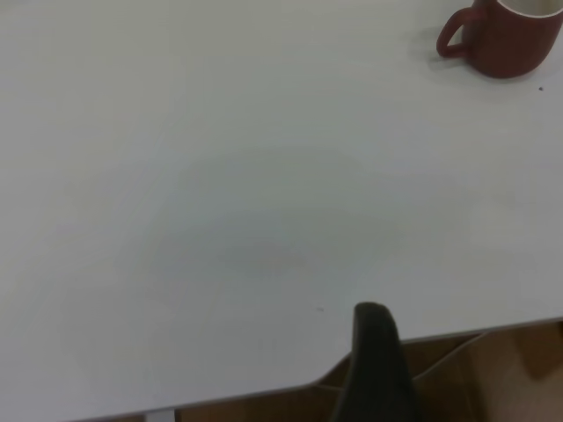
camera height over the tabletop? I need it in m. 0.463
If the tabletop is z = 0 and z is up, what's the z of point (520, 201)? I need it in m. 0.000
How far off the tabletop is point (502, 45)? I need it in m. 0.051
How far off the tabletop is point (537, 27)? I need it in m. 0.081
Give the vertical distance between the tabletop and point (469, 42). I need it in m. 0.027
